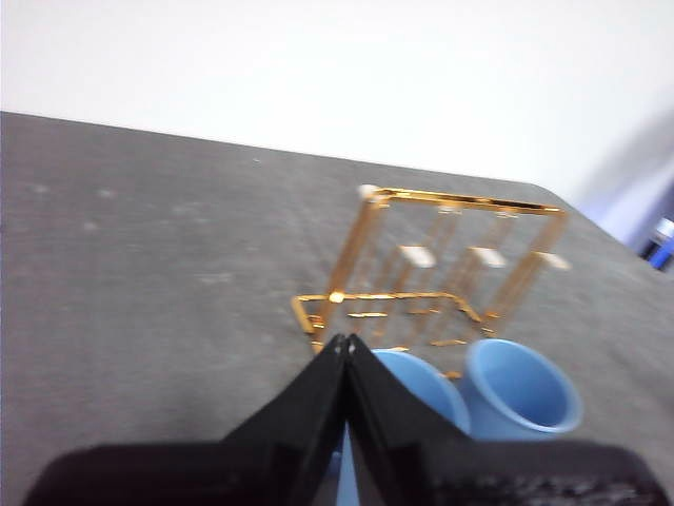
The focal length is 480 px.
The distance of the rack located at 453,264 from the spot at pixel 74,317 is about 0.48 m.
The distance of the spot at pixel 225,203 from the spot at pixel 156,387 is about 0.30 m.
The distance of the spot at pixel 329,132 from the spot at pixel 93,180 is about 0.41 m.
The distance of the spot at pixel 22,205 from the spot at pixel 419,433 is about 0.54 m.
The spot at pixel 74,317 and the spot at pixel 225,203 differ in depth, and the closer of them is the spot at pixel 74,317.
In the depth comparison of the rack located at 453,264 and the spot at pixel 156,387, the closer one is the spot at pixel 156,387.
